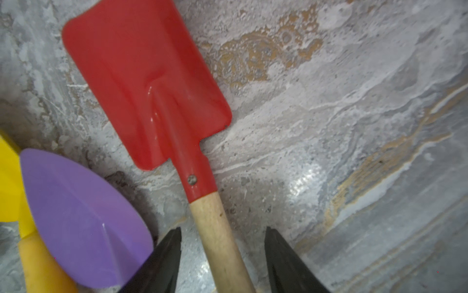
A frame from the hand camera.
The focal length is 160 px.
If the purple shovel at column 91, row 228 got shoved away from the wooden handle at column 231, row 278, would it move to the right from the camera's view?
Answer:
No
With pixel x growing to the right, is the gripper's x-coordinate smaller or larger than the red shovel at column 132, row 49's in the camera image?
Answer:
Larger
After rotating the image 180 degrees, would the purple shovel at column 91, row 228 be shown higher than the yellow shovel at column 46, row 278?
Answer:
No
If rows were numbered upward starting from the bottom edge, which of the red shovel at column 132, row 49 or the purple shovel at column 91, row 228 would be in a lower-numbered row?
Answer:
The purple shovel
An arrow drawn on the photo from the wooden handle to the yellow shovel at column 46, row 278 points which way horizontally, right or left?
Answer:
Left
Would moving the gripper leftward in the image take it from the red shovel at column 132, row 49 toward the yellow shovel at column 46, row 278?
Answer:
Yes
